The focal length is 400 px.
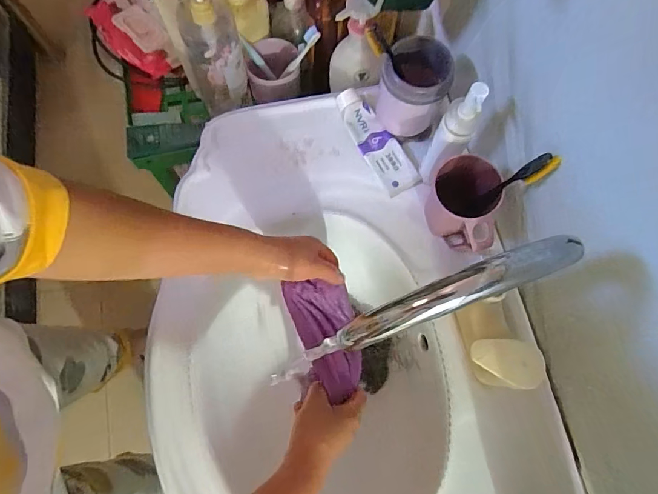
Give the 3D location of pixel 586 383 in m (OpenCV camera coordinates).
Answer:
(0.276, 0.146, 0.433)

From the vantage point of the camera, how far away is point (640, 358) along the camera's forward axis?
35.9cm

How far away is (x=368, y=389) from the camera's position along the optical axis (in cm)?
61.7

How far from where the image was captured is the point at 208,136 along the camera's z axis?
58.3 cm

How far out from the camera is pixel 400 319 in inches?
10.16

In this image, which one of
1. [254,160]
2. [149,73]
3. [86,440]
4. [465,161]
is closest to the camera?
[465,161]

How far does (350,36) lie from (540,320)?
1.504 feet

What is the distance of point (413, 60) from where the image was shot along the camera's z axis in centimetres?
54.8

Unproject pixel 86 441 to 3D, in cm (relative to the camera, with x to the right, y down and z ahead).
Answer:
(-56.9, 45.5, 93.5)

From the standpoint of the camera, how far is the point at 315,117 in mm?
597

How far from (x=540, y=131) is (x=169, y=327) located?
0.50 meters

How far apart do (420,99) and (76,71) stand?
154.7 centimetres

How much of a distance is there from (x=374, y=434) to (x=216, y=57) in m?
0.58

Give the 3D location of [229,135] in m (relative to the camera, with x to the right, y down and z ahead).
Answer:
(-0.145, -0.161, 0.582)

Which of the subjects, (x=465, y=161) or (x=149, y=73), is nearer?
(x=465, y=161)

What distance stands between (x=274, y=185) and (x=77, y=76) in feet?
4.54

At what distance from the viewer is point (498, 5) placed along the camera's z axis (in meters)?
0.46

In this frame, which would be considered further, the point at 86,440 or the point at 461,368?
the point at 86,440

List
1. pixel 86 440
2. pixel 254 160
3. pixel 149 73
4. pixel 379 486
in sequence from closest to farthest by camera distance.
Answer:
1. pixel 379 486
2. pixel 254 160
3. pixel 149 73
4. pixel 86 440

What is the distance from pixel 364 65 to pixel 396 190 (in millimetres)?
202

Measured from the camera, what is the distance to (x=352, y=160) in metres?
0.58

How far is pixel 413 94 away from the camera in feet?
1.59

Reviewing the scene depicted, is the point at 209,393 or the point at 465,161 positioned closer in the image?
the point at 465,161
